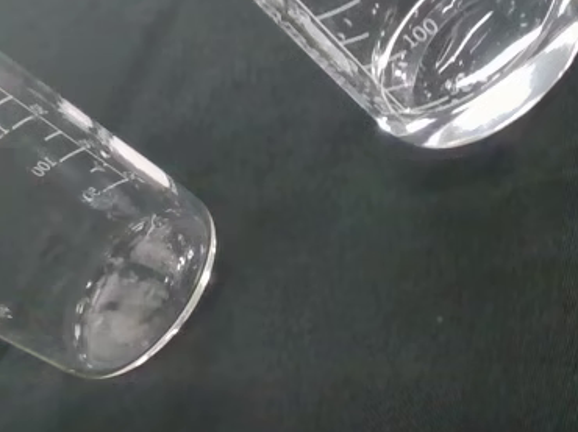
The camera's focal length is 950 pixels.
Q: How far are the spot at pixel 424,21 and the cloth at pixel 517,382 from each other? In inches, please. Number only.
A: 3.3
